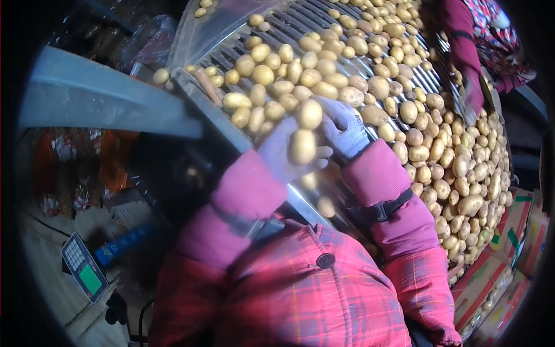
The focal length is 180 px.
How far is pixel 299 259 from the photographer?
0.184 meters

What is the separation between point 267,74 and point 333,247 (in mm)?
334

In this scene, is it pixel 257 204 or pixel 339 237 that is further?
pixel 257 204

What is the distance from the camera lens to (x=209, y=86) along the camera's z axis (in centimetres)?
30.4

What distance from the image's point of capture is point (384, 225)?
0.784 feet

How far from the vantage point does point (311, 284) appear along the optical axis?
13.8cm

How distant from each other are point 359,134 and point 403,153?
0.174 metres

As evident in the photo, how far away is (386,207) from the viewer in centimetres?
24.2

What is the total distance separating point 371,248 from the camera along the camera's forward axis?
0.348m

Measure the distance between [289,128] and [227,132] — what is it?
0.125 metres

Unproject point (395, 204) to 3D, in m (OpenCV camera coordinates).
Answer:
(0.169, 0.049, 0.230)

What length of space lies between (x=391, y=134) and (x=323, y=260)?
310mm

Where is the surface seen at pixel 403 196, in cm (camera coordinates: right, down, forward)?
(18.4, 3.7, 22.7)

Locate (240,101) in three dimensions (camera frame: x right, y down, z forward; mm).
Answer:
(-88, -143, 329)

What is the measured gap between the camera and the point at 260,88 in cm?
32.7

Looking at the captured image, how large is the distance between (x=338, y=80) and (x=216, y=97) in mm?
251

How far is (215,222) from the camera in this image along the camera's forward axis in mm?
241

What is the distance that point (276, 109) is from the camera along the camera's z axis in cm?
32.5

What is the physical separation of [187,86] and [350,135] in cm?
33.8
